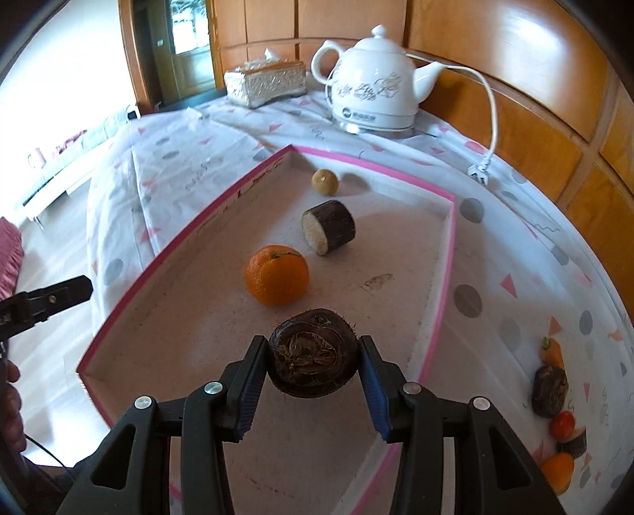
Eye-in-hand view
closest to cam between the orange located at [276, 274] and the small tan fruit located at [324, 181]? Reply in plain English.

Measured from the camera, the closer of the orange located at [276, 274] and the small tan fruit located at [324, 181] is the orange.

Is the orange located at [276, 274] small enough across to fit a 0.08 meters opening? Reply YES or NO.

YES

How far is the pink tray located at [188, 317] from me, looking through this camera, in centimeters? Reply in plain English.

In this image, the depth of the pink tray located at [188, 317] is roughly 15.0 centimeters.

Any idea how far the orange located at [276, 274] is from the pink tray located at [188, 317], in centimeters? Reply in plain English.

The orange located at [276, 274] and the pink tray located at [188, 317] are 7.3 centimeters apart.

